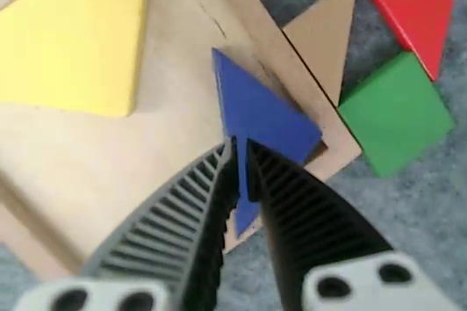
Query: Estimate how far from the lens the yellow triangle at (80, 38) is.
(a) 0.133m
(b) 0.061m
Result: (a) 0.133m
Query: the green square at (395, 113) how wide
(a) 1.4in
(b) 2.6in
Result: (a) 1.4in
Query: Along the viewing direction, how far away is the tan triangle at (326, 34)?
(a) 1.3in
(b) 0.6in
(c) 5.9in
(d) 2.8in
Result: (c) 5.9in
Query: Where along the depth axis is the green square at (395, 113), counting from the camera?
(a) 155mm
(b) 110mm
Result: (a) 155mm
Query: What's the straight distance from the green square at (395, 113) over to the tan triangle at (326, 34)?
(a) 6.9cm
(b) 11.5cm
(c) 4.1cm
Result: (c) 4.1cm
